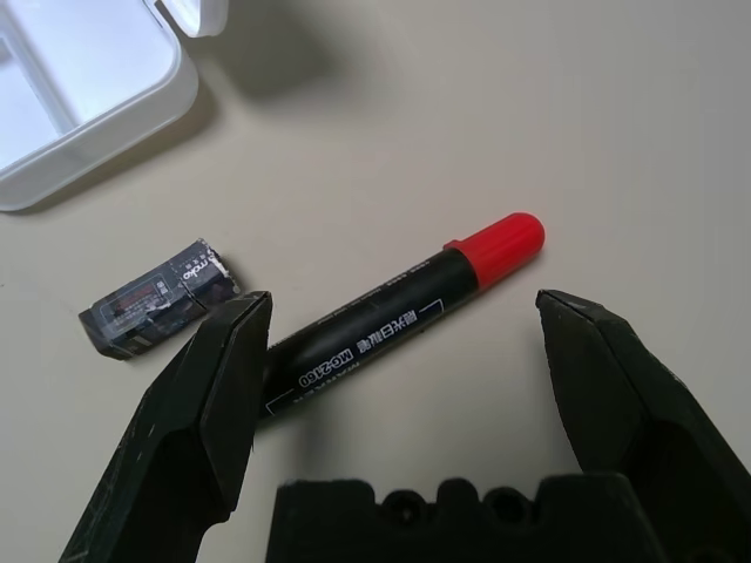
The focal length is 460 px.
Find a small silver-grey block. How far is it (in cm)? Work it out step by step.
Pixel: (159, 299)
Edges: (92, 344), (223, 265)
Apparent size = √((223 - 92)² + (344 - 265)²) = 153 px
True size ≈ 4.4 cm
Depth = focal length · true size / apparent size = 460 · 4.4 / 153 = 13.2 cm
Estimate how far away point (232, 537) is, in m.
0.131
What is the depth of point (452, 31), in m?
0.195
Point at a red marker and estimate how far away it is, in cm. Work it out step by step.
Pixel: (381, 323)
Edges: (380, 287), (410, 337)
Apparent size = √((410 - 380)² + (337 - 287)²) = 58 px
True size ≈ 1.9 cm
Depth = focal length · true size / apparent size = 460 · 1.9 / 58 = 15.1 cm
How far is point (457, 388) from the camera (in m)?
0.153
